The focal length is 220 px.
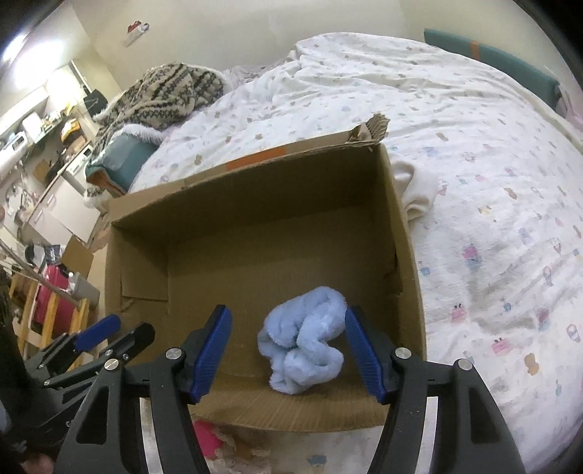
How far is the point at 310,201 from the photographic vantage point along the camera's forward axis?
212 millimetres

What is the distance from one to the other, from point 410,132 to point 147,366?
1.558ft

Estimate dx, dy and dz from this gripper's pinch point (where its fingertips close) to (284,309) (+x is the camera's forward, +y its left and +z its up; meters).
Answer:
(0.056, 0.005, -0.012)

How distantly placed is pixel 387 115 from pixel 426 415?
54.4 centimetres

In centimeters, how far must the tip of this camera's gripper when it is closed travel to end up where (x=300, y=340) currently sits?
3.9

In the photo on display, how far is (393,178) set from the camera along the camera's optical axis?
12.5 centimetres

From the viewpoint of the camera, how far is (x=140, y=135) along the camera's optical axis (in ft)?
1.58

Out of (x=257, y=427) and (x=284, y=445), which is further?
(x=284, y=445)

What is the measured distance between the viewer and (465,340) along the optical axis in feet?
0.54

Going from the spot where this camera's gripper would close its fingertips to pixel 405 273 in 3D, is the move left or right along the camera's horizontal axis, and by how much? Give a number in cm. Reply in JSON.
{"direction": "right", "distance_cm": 7.0}

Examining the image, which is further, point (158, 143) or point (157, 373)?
point (158, 143)

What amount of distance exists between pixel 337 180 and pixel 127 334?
204 millimetres

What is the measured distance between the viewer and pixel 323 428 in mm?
107

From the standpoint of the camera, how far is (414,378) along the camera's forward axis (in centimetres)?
6.0

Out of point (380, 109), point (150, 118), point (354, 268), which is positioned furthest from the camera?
point (150, 118)

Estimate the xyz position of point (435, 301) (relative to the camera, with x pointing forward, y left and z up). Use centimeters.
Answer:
(19.6, -15.3, -5.1)

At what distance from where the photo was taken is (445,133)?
30.3 centimetres

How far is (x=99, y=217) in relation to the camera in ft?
6.70

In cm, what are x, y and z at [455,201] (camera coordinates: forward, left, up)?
(23.3, -21.9, 6.8)

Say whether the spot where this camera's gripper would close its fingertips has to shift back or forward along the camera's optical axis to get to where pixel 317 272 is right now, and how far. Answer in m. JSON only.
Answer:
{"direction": "forward", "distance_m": 0.097}

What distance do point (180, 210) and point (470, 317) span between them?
320 mm

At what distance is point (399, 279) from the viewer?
5.88 inches

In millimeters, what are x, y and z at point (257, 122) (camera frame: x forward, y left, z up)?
(582, 95, 388)

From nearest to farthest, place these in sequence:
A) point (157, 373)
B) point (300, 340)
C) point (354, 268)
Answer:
point (157, 373) → point (300, 340) → point (354, 268)

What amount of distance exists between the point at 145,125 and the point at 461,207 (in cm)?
79.1

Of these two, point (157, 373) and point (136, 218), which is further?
point (136, 218)

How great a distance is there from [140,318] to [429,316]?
1.068 feet
